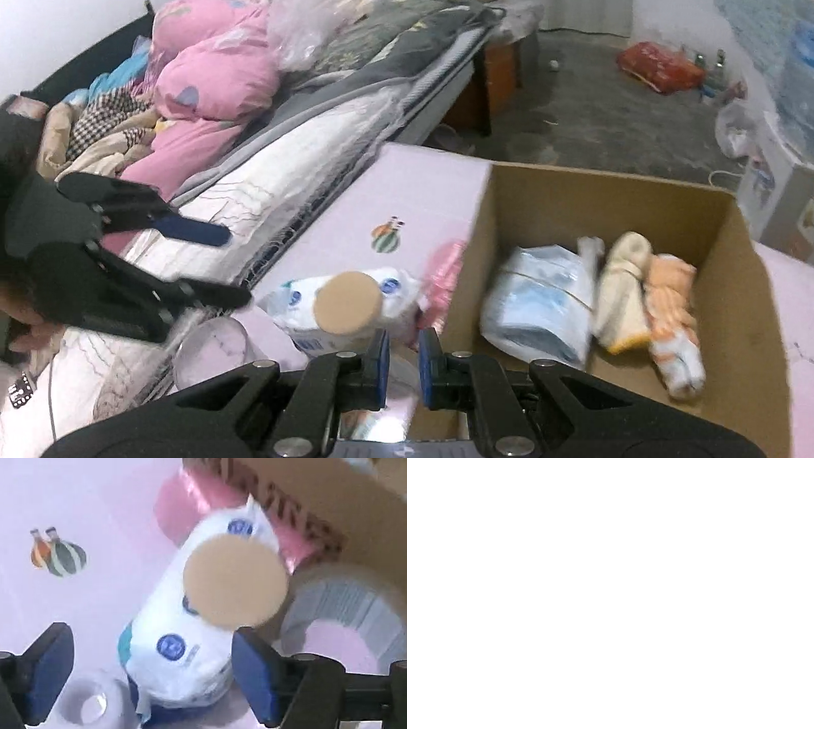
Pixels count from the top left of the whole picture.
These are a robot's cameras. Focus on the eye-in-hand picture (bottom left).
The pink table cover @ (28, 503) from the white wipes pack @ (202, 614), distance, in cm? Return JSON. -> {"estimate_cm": 21.9}
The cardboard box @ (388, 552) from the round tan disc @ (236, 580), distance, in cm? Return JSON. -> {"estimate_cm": 9.7}
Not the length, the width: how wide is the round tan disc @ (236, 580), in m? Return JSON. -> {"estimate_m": 0.051}
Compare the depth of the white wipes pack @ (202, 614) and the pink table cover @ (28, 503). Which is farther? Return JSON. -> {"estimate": "pink table cover"}
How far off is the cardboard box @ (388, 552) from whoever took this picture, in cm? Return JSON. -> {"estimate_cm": 24.4}
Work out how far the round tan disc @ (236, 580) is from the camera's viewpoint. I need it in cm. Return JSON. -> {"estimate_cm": 22.5}
